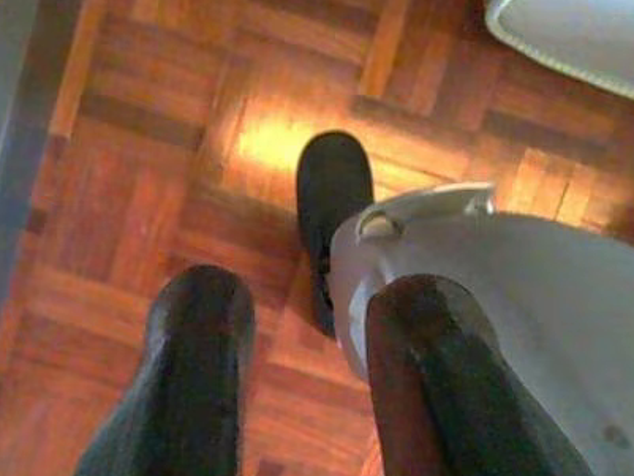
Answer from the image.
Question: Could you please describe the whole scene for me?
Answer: The camera looks down past two dark gripper fingers at a floor. A dark, rounded, elongated object lies near the middle, partly covered by a pale grey item on the right. Another pale object with a ridged edge is in the top right corner.

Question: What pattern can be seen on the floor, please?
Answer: It has blocks of short wooden strips laid in alternating directions.

Question: So is the parquet floor at (x=165, y=177) further from the camera than 1000 millimeters, would you say? (Y/N)
Answer: N

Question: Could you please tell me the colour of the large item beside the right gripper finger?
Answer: Pale grey

